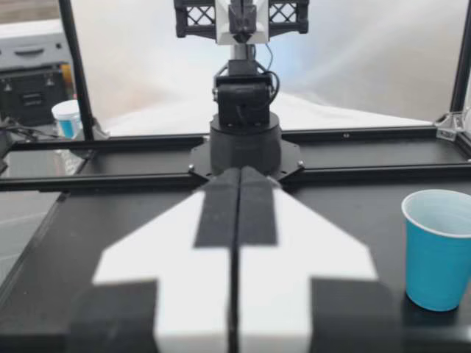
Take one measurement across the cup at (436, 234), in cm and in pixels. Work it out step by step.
Real span ≈ 14.0 cm
Endpoints: (436, 190), (436, 310)
Apparent span = 310 - 190 = 120 px
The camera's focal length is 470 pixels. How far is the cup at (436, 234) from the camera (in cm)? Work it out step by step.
Distance = focal length * real span / apparent span = 470 * 14.0 / 120 = 54.8 cm
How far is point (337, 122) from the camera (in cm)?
101.8
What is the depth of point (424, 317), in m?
0.527
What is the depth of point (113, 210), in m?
0.747
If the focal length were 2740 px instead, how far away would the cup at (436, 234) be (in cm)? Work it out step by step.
Distance = focal length * real span / apparent span = 2740 * 14.0 / 120 = 319.7 cm
